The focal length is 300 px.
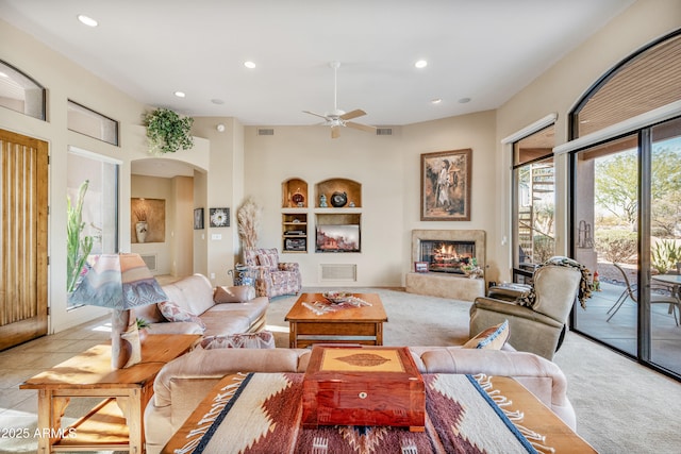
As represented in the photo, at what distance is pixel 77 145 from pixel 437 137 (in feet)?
19.8

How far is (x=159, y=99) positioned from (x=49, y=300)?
3.49m

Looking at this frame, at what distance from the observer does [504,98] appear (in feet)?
16.8

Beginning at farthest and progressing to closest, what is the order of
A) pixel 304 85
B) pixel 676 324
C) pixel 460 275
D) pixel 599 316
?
pixel 460 275 → pixel 304 85 → pixel 599 316 → pixel 676 324

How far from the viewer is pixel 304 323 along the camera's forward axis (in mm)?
2971

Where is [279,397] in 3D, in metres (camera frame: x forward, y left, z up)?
(1.05, 0.22, -0.60)

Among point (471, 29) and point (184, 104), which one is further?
point (184, 104)

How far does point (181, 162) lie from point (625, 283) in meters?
6.82

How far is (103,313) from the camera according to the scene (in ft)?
14.9

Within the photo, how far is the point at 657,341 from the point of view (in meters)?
2.85

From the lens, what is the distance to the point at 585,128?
12.1 ft

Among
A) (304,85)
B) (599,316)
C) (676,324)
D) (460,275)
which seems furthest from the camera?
(460,275)

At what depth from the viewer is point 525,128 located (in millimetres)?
4617

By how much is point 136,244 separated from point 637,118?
975 cm

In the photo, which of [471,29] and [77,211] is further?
[77,211]

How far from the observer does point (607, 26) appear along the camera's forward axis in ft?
10.6

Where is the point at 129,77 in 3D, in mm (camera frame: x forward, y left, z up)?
(4355, 3102, 2204)

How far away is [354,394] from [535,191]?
4951 millimetres

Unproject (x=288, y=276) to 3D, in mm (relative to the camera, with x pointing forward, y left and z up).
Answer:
(5578, 971, -941)

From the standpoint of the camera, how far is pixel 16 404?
2.23 metres

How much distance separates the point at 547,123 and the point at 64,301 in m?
6.99

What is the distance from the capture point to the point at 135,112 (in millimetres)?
5125

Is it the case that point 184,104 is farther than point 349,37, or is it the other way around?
point 184,104
